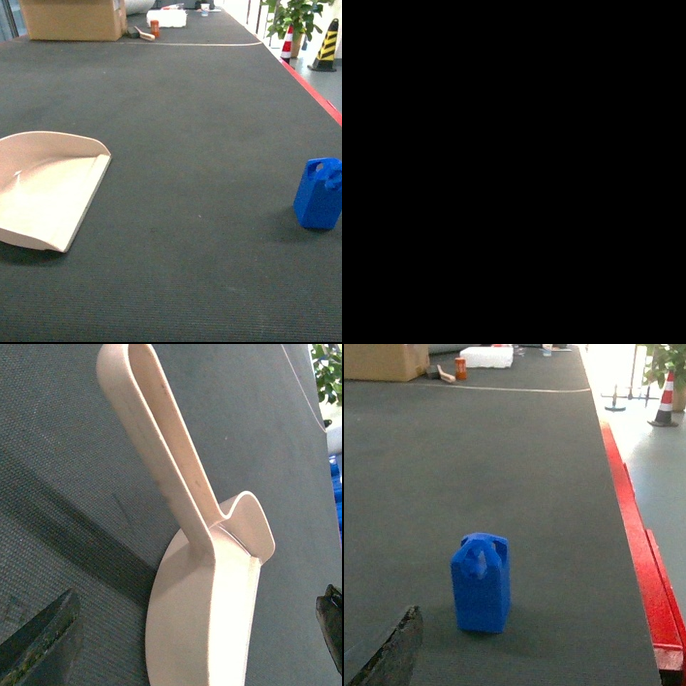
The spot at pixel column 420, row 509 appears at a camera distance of 0.598 m.
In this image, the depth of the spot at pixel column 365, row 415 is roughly 1.076 m.
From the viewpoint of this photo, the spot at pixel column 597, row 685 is 0.317 m away.
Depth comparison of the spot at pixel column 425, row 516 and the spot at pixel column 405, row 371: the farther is the spot at pixel column 405, row 371.
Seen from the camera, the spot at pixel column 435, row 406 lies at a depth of 1.175 m.
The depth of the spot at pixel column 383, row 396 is 1.283 m.
